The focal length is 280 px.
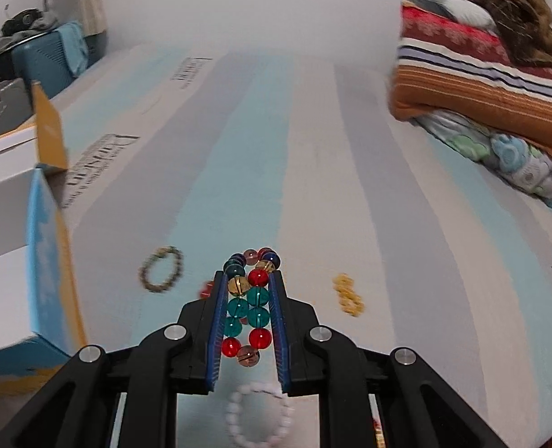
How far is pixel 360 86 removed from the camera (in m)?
0.896

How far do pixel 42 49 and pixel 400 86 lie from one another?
4.147 feet

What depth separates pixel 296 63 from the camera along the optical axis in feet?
3.130

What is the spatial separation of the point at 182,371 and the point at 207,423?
21.5cm

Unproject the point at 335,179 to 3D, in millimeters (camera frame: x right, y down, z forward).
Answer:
(111, -81, 504)

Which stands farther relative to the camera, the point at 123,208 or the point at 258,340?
the point at 123,208

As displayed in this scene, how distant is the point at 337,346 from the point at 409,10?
1056 millimetres

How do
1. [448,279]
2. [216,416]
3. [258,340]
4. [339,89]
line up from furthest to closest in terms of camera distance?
1. [339,89]
2. [448,279]
3. [216,416]
4. [258,340]

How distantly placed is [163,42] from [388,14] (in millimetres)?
981

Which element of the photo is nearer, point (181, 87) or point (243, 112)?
point (243, 112)

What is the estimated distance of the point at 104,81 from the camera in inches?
29.20

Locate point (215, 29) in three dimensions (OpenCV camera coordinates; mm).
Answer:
(-235, -809, 933)

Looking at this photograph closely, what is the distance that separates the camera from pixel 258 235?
1.249 ft

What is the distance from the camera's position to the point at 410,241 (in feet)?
1.345

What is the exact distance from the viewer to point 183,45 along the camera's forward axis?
0.976 m

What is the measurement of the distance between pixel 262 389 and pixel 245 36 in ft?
3.877

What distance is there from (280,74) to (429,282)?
82.9 centimetres

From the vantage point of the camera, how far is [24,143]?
1.205 feet

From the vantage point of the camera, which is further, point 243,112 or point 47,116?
point 243,112

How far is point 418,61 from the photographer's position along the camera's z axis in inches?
26.12

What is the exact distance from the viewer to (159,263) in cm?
32.1

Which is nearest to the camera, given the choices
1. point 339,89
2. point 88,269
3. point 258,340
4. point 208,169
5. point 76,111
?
point 258,340

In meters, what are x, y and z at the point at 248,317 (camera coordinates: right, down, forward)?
(-0.011, 0.038, 0.110)
